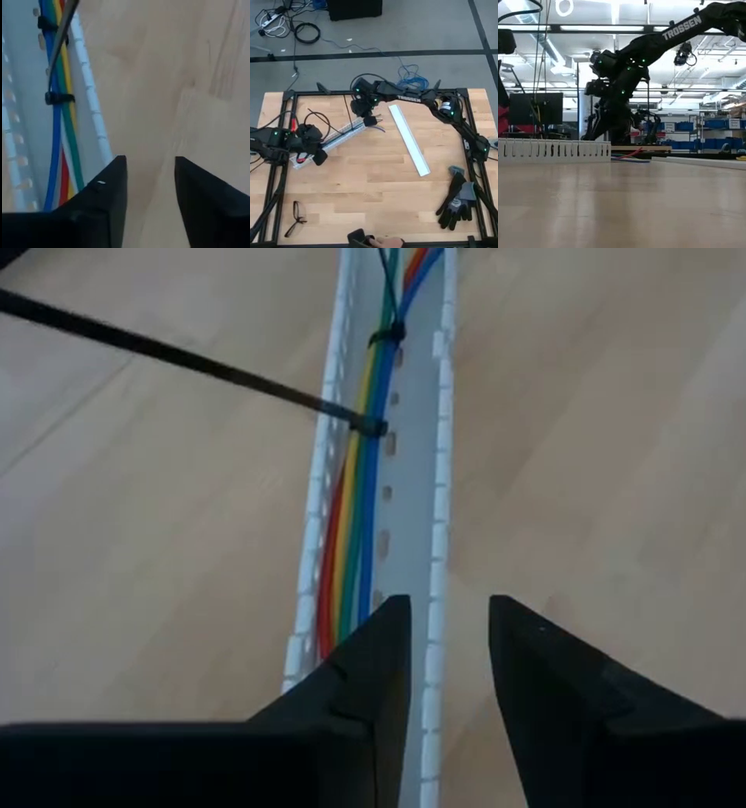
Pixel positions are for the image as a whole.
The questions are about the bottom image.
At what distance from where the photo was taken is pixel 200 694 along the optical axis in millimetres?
209

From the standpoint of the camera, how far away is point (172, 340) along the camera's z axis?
0.269m

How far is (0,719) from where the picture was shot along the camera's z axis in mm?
212

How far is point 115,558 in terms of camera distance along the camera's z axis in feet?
0.761

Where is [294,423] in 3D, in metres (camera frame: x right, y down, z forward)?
(-0.038, -0.051, 0.249)

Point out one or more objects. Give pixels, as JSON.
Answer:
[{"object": "cables", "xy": [354, 514]}, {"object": "black tie", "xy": [373, 426]}]

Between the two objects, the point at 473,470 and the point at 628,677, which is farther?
the point at 473,470

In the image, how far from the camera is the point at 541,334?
25.4 centimetres

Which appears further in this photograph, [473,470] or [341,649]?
[473,470]

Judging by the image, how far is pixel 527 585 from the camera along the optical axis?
8.20 inches

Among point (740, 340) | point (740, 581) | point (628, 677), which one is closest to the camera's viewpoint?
point (628, 677)

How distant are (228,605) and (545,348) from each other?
19.7cm

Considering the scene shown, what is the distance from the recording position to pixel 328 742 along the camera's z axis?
3.8 cm

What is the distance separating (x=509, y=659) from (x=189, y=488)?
0.191 meters

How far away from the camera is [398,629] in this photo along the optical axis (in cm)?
8.8

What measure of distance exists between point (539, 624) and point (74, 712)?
0.203 meters

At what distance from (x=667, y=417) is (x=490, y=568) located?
0.118 m

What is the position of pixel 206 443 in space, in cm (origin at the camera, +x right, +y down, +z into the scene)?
(-8.0, -4.1, 24.8)
